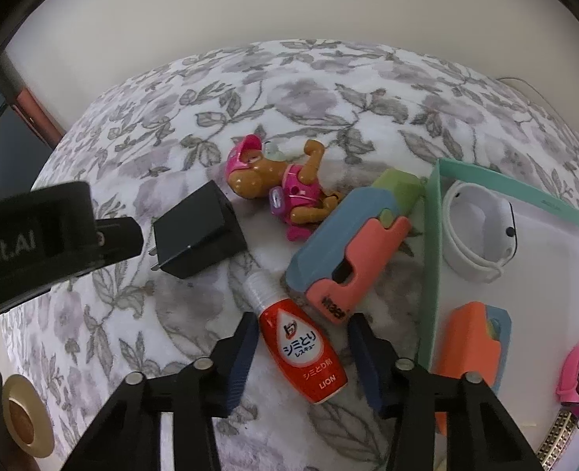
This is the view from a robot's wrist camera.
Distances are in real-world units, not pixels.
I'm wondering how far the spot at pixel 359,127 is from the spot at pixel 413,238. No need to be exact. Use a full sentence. The estimated distance from the spot at pixel 359,127 to the spot at pixel 413,238 is 10 cm.
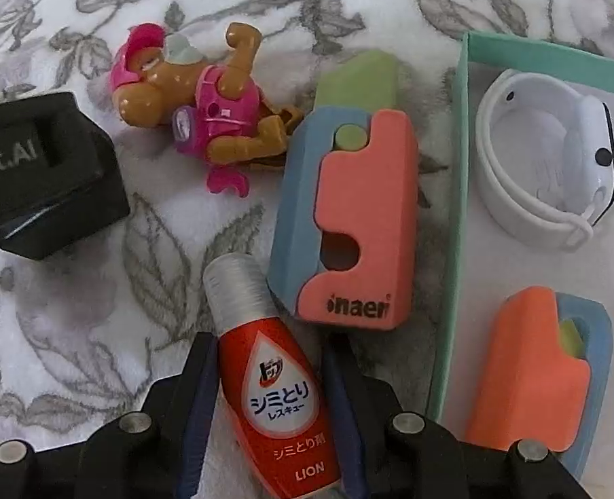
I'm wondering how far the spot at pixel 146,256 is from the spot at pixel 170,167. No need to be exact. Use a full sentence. The estimated distance from the spot at pixel 146,256 to the spot at pixel 170,167 is 4 cm.
